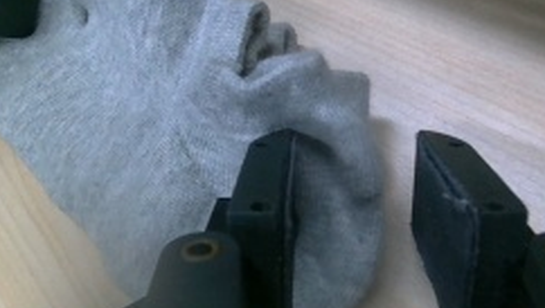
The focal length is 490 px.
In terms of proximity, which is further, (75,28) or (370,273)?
(75,28)

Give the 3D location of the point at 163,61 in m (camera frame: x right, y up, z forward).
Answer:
(-0.029, 0.025, 0.133)

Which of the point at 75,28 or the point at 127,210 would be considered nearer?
the point at 127,210

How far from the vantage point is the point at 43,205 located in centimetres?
16.3

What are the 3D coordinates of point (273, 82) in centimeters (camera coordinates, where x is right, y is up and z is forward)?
(0.0, 1.5, 9.9)

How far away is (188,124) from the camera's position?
0.387 feet

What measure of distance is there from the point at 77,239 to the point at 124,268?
4.2 centimetres

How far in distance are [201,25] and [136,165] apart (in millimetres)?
40

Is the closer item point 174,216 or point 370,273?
point 370,273

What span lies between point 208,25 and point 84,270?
0.079m

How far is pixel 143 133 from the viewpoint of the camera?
0.427 feet

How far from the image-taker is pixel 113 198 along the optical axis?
12.7 centimetres

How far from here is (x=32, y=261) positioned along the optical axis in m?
0.156

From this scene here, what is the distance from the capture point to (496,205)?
6.7 cm

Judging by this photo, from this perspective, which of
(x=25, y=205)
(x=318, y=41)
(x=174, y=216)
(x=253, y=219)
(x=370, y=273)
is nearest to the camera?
(x=253, y=219)

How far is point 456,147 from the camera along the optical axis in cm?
8.5

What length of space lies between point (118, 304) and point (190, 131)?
0.152 feet

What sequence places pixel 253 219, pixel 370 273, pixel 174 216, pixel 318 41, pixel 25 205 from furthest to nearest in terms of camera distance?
1. pixel 25 205
2. pixel 318 41
3. pixel 174 216
4. pixel 370 273
5. pixel 253 219

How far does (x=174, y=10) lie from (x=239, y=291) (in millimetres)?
95

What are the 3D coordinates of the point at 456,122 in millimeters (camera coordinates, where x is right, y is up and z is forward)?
(43, 7, 112)

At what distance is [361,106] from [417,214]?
28mm

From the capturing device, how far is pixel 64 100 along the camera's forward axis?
16.0 cm

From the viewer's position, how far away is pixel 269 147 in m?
0.091
